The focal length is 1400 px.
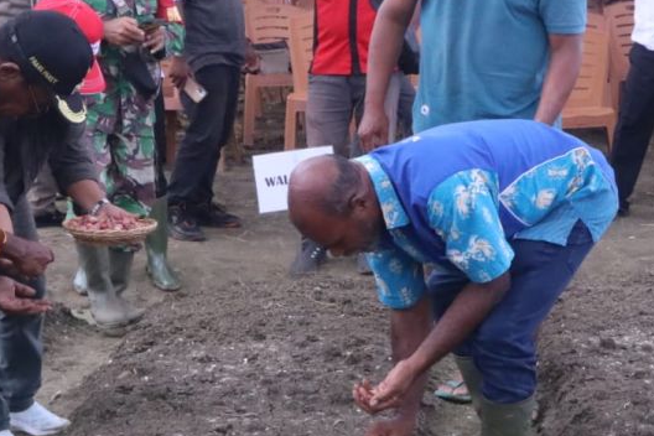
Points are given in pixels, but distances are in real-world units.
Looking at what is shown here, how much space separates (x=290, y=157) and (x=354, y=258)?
35.3 inches

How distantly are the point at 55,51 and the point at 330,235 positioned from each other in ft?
3.05

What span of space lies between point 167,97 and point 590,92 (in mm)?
2543

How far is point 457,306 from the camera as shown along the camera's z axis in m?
3.37

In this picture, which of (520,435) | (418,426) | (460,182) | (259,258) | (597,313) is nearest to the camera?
(460,182)

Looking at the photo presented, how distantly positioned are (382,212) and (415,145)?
9.2 inches

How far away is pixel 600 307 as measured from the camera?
5.72 meters

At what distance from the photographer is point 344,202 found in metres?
3.11

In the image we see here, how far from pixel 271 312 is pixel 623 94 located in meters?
2.62

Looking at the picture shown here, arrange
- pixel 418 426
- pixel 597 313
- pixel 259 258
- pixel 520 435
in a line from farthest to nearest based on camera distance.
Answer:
pixel 259 258 → pixel 597 313 → pixel 418 426 → pixel 520 435

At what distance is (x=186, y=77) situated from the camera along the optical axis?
6.66 metres

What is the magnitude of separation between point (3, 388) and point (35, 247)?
3.17 ft

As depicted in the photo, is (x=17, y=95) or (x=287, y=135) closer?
(x=17, y=95)

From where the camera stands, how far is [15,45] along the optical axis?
357 cm

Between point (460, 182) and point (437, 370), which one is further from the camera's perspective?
point (437, 370)

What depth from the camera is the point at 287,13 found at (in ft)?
29.2

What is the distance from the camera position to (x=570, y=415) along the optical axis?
4625mm

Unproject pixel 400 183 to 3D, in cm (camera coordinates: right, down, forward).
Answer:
(17, -8, 326)

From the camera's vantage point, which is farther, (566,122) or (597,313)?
(566,122)

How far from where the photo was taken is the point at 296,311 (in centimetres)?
569

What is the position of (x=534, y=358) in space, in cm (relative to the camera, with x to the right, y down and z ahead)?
(56, 38, 375)

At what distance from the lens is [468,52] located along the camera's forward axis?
174 inches

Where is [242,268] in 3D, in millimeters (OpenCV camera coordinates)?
(-420, 249, 6964)
